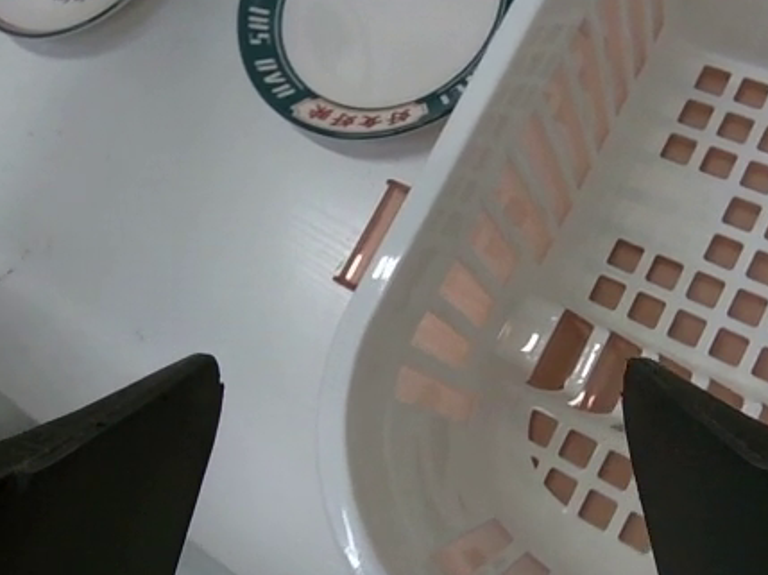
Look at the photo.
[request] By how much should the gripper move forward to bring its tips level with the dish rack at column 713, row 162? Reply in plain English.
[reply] The axial distance from the jaws to the dish rack at column 713, row 162 is 207 mm.
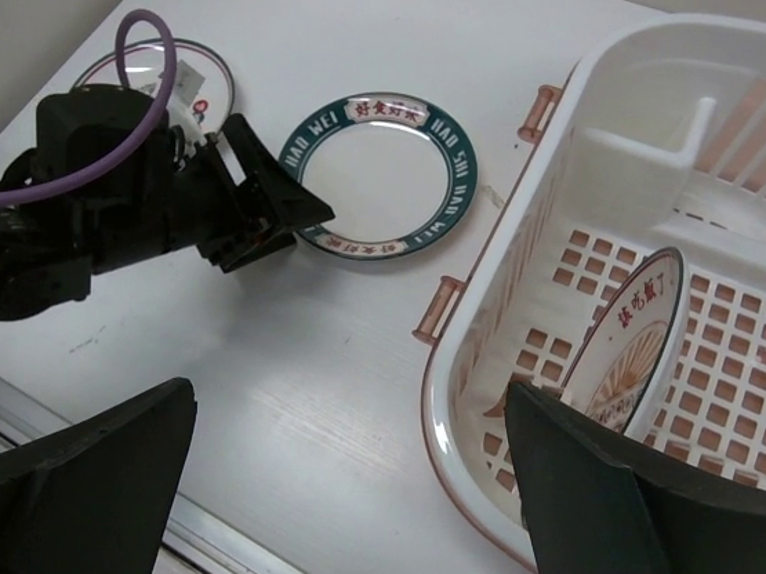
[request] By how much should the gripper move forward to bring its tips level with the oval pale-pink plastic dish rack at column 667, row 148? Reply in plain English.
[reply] The axial distance from the jaws to the oval pale-pink plastic dish rack at column 667, row 148 is 308 mm.
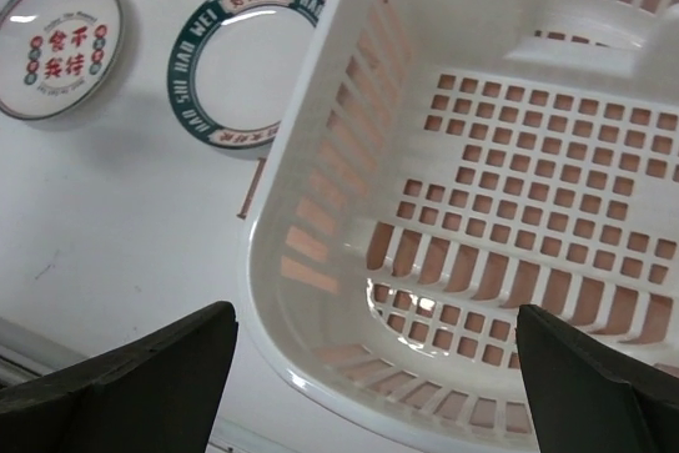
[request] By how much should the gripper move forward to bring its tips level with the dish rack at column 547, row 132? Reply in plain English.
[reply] The axial distance from the jaws to the dish rack at column 547, row 132 is 276 mm.
